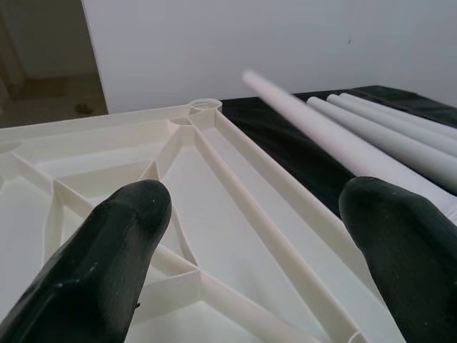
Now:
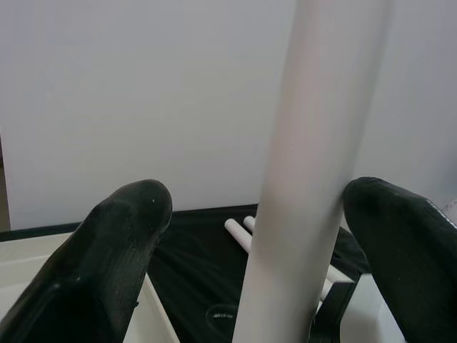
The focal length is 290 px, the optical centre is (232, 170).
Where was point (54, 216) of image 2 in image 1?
[155, 97]
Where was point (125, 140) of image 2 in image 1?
[211, 13]
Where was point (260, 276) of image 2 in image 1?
moved
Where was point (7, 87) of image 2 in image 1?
out of view
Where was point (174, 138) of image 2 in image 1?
[260, 10]
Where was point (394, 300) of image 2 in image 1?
on the gripper
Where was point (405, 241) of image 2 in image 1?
on the gripper
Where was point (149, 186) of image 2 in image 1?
on the gripper
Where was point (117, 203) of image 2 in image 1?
on the gripper
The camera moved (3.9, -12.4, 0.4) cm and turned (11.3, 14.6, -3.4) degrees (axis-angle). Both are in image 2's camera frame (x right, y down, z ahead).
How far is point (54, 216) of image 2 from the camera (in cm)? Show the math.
Match in image 1: (155, 97)
Lens distortion: small
Corrected for the turn = (155, 97) rotated by (-11.3, -14.6, 3.4) degrees = (75, 144)
Parallax in y = 144 − 216 = -72 px
Pixels from centre = 144 − 170 = -26 px
Depth = (focal length × move down − pixels from centre × move ahead) ÷ parallax = (290 × (-12.4) − (-26) × 0.4) ÷ (-72) = (-3596 − (-10.4)) ÷ (-72) = -3585.6 ÷ (-72) = 49.8 cm
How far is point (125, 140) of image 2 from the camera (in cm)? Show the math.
Match in image 1: (211, 13)
Lens distortion: small
Corrected for the turn = (211, 13) rotated by (-11.3, -14.6, 3.4) degrees = (146, 72)
Parallax in y = 72 − 140 = -68 px
Pixels from centre = 72 − 170 = -98 px
Depth = (focal length × move down − pixels from centre × move ahead) ÷ parallax = (290 × (-12.4) − (-98) × 0.4) ÷ (-68) = (-3596 − (-39.2)) ÷ (-68) = -3556.8 ÷ (-68) = 52.3 cm
